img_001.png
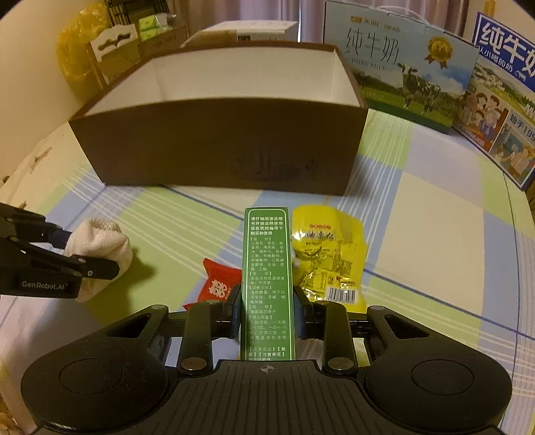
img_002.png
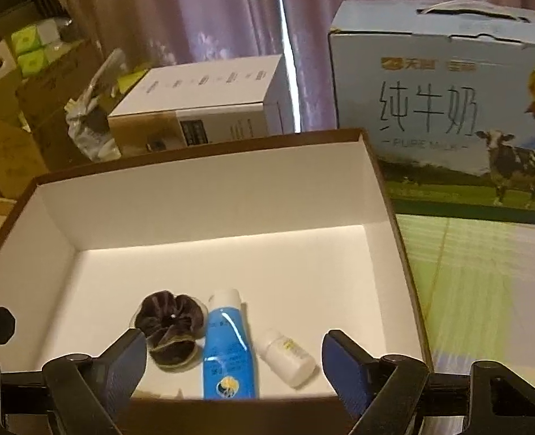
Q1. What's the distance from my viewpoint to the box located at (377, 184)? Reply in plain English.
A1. I'd say 322 millimeters.

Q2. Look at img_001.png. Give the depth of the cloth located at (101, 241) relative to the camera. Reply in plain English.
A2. 177 millimeters or so.

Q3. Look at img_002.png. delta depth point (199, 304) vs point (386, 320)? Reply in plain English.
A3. Around 60 millimeters, I think.

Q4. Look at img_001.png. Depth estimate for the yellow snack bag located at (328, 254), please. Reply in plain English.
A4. Its depth is about 220 millimeters.

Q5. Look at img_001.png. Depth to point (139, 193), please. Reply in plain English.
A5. I'd estimate 298 millimeters.

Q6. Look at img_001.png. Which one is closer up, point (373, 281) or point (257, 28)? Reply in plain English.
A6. Should be point (373, 281).

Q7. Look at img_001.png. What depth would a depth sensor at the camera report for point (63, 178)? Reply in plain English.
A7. It's roughly 333 millimeters from the lens.

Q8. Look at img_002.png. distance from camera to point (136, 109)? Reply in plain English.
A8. 441 millimeters or so.

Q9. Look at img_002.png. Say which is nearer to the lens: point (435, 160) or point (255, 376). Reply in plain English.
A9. Point (255, 376) is closest.

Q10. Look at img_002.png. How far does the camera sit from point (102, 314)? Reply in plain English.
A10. I'd say 399 millimeters.

